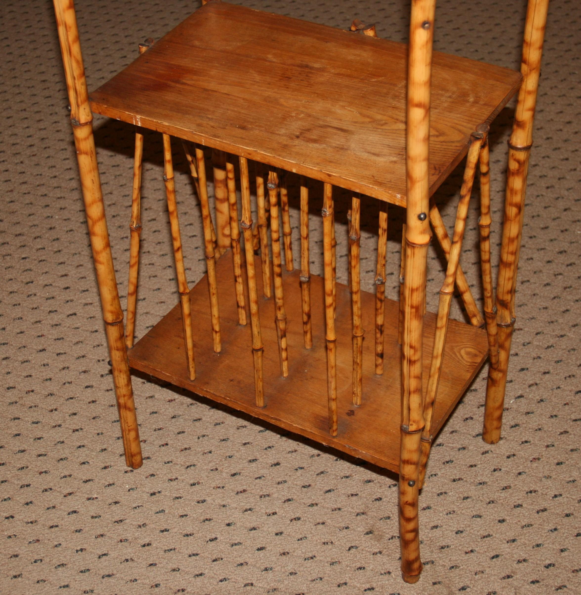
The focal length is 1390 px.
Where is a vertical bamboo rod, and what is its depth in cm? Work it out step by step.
Pixel: (446, 295)
Opposite edges: (420, 485), (476, 134)
Apparent size = √((476 − 420)² + (485 − 134)²) = 355 px
Physical size ≈ 31.4 cm
Depth = focal length × physical size / apparent size = 1390 × 31.4 / 355 = 122.9 cm
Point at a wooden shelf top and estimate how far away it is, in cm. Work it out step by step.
Pixel: (307, 365)
Opposite edges: (143, 338), (461, 391)
Apparent size = √((461 − 143)² + (391 − 338)²) = 322 px
Physical size ≈ 32.6 cm
Depth = focal length × physical size / apparent size = 1390 × 32.6 / 322 = 140.7 cm
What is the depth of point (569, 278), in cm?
168.7
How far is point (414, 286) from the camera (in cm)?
117.1
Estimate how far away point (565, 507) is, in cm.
146.5
